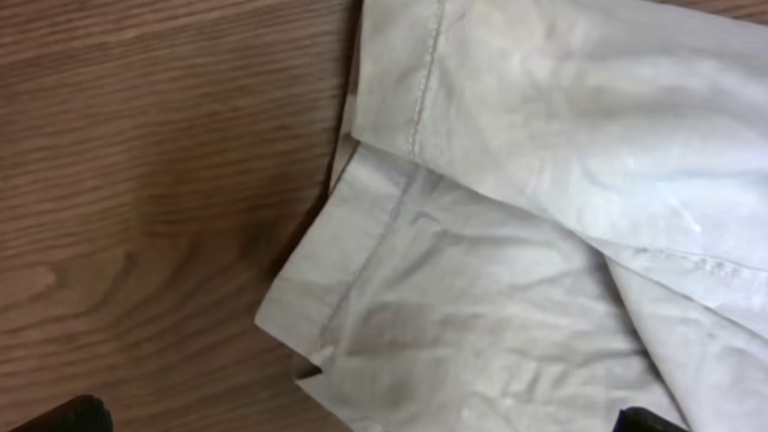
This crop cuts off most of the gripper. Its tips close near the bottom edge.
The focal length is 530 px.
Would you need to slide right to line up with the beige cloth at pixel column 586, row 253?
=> yes
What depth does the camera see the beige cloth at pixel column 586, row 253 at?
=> 24.3 centimeters
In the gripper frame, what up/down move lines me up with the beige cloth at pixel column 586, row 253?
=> down by 4.0 centimeters
